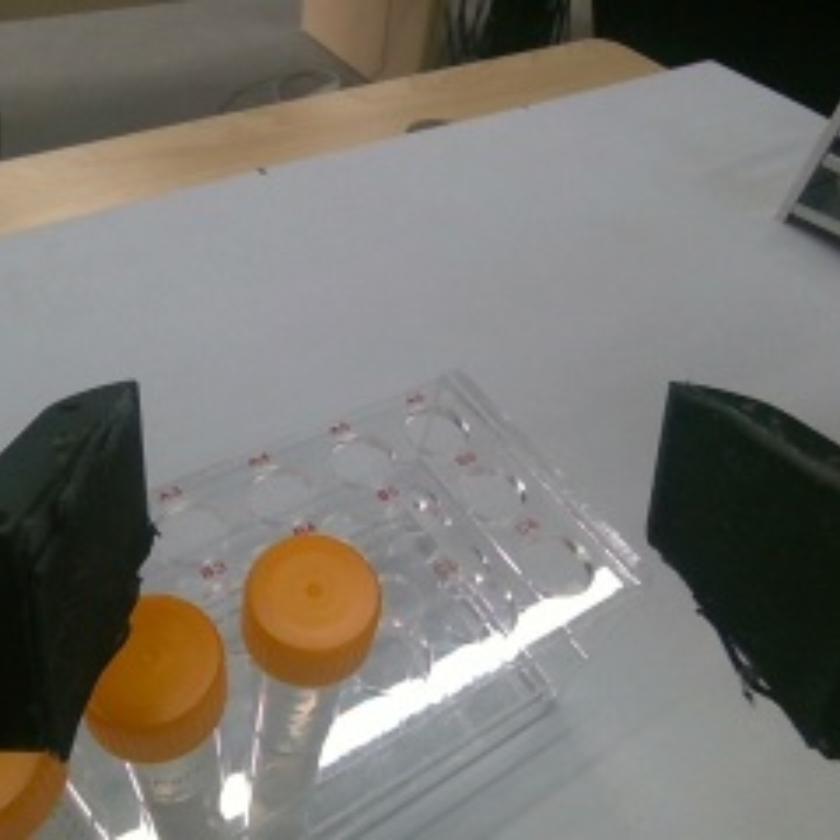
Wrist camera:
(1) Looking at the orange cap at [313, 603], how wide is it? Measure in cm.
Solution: 2.0
